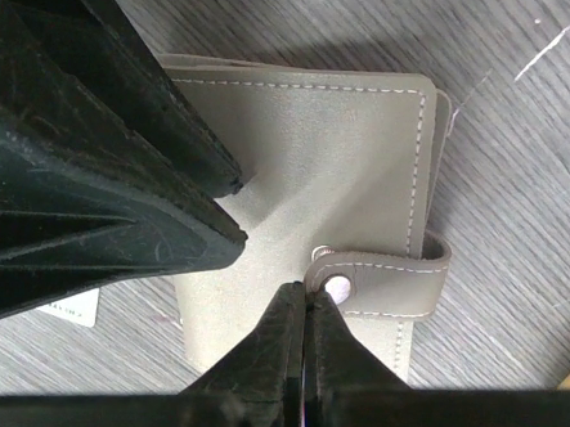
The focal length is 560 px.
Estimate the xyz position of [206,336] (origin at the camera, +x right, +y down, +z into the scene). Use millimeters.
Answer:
(-26, 42, 188)

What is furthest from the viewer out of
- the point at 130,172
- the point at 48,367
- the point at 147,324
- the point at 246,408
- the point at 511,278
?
the point at 48,367

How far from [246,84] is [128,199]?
4.7 cm

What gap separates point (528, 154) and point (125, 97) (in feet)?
0.336

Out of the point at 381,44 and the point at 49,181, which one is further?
the point at 381,44

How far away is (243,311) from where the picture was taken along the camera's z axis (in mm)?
176

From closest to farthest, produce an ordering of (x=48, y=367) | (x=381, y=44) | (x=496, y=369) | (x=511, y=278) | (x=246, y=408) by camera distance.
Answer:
(x=246, y=408) → (x=381, y=44) → (x=511, y=278) → (x=496, y=369) → (x=48, y=367)

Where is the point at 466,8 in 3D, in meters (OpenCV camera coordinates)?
(0.043, -0.048, 0.130)

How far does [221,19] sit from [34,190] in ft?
0.234

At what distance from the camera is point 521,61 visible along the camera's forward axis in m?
0.134

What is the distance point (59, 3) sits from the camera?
95mm

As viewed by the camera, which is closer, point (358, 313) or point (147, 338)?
point (358, 313)

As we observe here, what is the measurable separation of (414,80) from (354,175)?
2.7cm

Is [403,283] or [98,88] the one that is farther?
[403,283]

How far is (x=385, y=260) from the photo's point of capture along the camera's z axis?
14.5 cm

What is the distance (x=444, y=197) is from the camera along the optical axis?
158mm

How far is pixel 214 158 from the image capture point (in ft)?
0.442

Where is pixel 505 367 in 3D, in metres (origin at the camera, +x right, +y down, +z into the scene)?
(0.077, 0.054, 0.188)

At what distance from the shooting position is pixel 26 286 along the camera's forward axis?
0.385 ft

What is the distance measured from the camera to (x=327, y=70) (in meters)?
0.145

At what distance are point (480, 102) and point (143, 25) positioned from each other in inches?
3.54

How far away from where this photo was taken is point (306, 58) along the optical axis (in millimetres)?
145
